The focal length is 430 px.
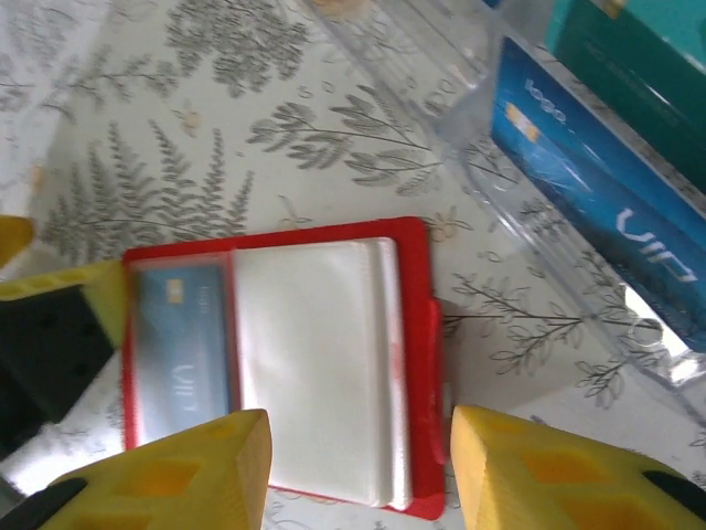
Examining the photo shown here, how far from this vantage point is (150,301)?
0.664 ft

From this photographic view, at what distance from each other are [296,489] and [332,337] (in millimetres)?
63

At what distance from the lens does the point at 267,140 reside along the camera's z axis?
0.596 feet

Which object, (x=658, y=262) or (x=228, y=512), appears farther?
(x=658, y=262)

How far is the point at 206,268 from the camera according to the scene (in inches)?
7.43

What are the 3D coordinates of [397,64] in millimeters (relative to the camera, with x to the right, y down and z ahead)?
(15, -73, 156)

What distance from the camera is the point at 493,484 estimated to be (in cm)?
6.8

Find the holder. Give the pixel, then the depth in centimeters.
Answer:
(419, 331), 15.2 centimeters

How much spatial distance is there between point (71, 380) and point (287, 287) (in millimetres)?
96

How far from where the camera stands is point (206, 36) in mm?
195

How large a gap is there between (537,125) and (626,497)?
0.081 m

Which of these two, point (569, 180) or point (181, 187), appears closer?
point (569, 180)

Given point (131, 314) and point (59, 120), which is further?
point (59, 120)

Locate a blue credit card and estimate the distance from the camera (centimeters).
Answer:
[182,351], 19.5 centimeters

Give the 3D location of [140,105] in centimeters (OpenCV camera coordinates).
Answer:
(-10.8, -8.0, 21.4)

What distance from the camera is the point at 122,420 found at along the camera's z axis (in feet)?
0.730

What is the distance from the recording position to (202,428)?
8.0 centimetres

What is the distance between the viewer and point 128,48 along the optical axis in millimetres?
217

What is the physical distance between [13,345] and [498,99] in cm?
18.1
